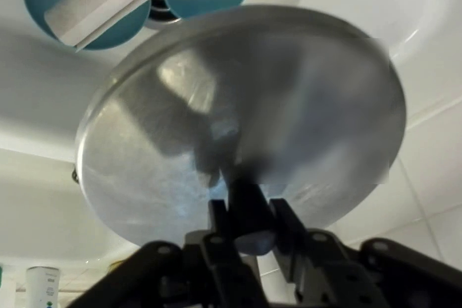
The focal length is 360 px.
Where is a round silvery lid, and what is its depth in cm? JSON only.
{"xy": [158, 196], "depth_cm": 18.2}
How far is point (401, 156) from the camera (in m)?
0.459
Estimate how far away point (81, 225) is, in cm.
87.0
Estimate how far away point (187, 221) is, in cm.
19.8
